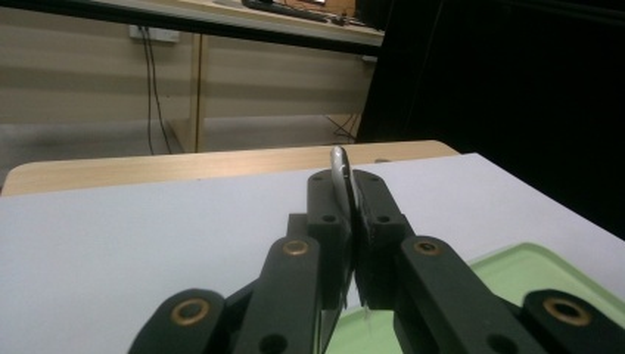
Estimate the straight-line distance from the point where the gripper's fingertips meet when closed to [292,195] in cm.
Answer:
30.9

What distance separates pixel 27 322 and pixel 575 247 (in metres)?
0.640

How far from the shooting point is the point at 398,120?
1.560m

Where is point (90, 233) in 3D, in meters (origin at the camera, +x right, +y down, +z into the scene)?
(-0.209, 0.053, 0.298)

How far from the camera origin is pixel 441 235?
0.420 m

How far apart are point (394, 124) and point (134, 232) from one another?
142.0 centimetres

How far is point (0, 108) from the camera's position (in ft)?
3.565

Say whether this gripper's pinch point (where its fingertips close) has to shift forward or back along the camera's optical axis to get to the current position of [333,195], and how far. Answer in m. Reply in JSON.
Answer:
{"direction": "back", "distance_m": 0.020}

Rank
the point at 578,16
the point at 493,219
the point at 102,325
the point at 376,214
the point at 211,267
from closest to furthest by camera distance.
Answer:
the point at 376,214 → the point at 102,325 → the point at 211,267 → the point at 493,219 → the point at 578,16

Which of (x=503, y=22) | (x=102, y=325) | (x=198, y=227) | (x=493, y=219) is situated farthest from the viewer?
(x=503, y=22)

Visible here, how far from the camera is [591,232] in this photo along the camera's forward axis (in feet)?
1.697

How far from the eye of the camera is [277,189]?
0.425 metres

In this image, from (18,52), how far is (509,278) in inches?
57.37

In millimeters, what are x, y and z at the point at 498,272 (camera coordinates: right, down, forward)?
(222, 113, 379)

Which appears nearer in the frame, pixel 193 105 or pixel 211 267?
pixel 211 267

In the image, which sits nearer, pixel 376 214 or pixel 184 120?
pixel 376 214

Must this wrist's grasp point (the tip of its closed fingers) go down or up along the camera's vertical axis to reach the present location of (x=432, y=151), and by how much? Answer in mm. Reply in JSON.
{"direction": "up", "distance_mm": 66}

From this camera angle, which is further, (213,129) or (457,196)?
(213,129)

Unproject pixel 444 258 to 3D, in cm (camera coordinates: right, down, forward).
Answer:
(2.8, 1.7, 6.8)

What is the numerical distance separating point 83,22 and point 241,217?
3.790 ft

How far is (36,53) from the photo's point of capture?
1060 mm

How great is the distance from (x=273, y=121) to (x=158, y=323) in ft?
6.377

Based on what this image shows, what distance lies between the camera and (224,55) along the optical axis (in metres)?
1.410

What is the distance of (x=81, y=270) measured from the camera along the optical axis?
0.872 ft

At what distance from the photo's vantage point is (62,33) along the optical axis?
41.97 inches

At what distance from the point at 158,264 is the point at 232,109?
1.368 m

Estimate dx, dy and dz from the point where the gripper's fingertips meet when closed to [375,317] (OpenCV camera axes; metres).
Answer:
(0.046, 0.119, 0.173)
